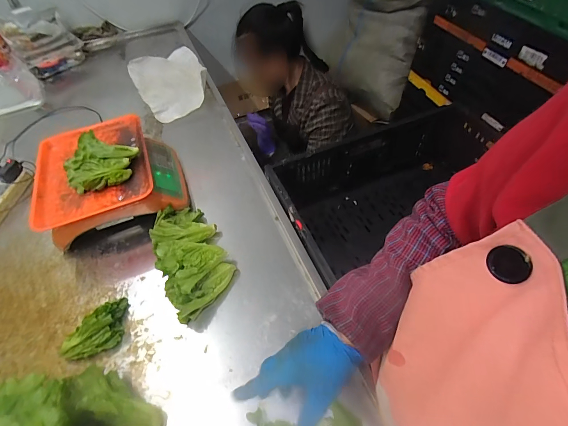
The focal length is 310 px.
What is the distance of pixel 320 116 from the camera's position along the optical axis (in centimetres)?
98.7

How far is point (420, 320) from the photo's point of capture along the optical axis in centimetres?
26.0

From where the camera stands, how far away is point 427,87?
1.096 metres

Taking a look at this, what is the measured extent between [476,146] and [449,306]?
3.051ft

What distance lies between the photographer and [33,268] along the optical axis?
0.665 m

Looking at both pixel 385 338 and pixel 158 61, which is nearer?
pixel 385 338

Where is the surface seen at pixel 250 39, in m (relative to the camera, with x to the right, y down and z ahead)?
(-0.102, -0.527, 0.936)

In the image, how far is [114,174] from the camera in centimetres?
62.2

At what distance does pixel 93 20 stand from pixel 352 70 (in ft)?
3.487

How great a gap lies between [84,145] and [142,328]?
386 mm

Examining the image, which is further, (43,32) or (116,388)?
(43,32)

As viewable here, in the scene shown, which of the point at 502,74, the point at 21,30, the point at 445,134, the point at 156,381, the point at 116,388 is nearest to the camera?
the point at 116,388

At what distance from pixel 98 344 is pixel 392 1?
4.733 feet

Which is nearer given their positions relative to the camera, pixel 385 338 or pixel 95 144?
pixel 385 338

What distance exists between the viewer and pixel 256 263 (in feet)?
2.155

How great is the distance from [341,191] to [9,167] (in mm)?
889

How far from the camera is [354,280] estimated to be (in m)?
0.388

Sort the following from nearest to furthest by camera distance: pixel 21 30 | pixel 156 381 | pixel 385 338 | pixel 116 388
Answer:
pixel 385 338, pixel 116 388, pixel 156 381, pixel 21 30

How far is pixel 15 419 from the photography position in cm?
35.8

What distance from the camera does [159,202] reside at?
0.675 metres

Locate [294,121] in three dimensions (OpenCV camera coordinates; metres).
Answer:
(0.037, -0.318, 1.072)

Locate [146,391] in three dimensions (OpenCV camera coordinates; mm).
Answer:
(-229, 296, 510)

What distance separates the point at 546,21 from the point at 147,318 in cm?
107.8
